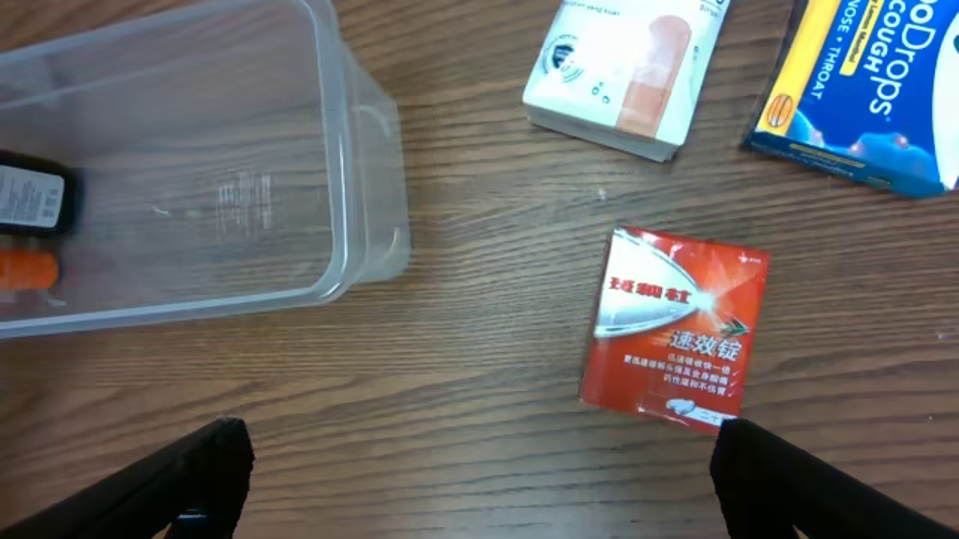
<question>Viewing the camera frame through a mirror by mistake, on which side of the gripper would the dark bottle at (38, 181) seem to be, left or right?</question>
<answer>right</answer>
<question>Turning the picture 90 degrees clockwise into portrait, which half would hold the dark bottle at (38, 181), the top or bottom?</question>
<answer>top</answer>
